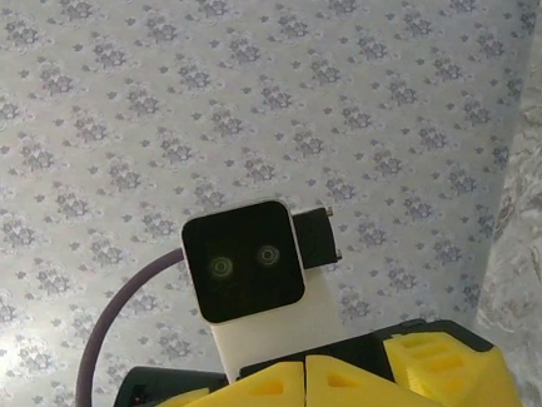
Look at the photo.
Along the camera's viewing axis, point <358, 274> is 77cm out.
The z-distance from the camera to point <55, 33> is 74cm.
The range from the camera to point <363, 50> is 77cm.
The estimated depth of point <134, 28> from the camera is 75cm.
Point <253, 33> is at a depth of 76cm.
